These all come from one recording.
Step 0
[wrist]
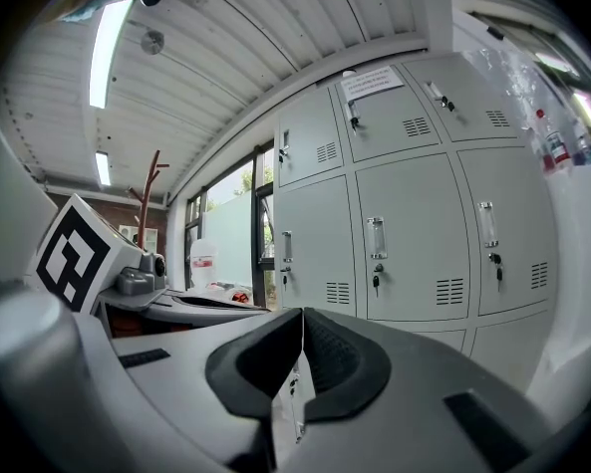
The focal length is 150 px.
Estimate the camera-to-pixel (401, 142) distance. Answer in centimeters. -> 32.3cm.
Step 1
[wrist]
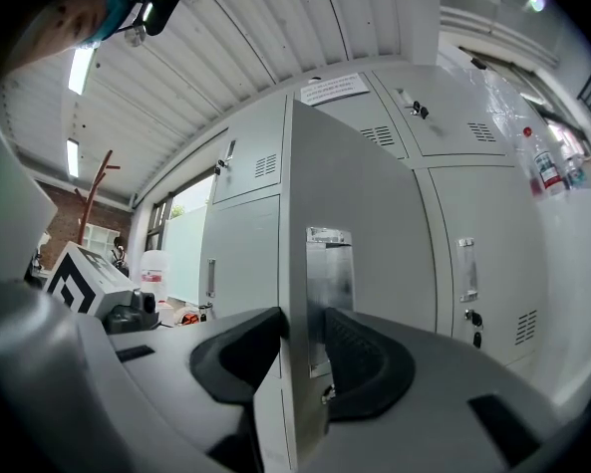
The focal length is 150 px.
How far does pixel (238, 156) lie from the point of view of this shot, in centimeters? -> 46.0cm.
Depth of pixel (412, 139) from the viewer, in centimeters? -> 23.7cm.
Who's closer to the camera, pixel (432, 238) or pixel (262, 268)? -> Pixel (432, 238).
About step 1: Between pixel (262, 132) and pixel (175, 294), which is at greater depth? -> Pixel (175, 294).
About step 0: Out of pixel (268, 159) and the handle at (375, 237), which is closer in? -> The handle at (375, 237).
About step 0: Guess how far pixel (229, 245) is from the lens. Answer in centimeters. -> 208.7cm.
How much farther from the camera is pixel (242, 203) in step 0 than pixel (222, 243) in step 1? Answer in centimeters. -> 159.1cm.
